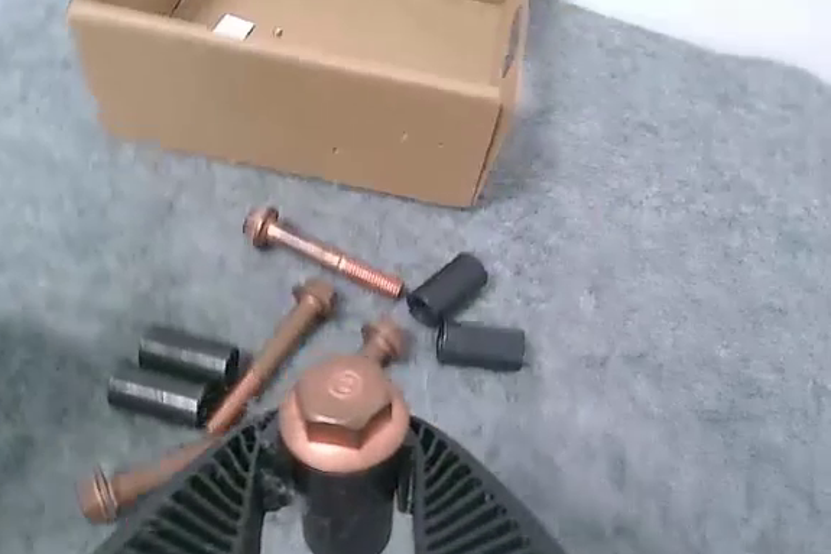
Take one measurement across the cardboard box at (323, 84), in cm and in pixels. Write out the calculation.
Actual size ≈ 19.2 cm
Edges: (88, 84), (518, 84)
Size in pixels = 518 - 88 = 430 px
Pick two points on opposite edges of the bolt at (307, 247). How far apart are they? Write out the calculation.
Actual size ≈ 7.4 cm
Edges: (247, 218), (400, 294)
Size in pixels = √((400 - 247)² + (294 - 218)²) = 171 px
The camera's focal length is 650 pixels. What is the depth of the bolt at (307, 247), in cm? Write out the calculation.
Depth = focal length · actual size / size in pixels = 650 · 7.4 / 171 = 28.1 cm
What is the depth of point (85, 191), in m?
0.302
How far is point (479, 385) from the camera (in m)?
0.269
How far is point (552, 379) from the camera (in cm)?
27.4
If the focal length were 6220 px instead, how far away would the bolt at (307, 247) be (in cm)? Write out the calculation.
Depth = focal length · actual size / size in pixels = 6220 · 7.4 / 171 = 269.2 cm
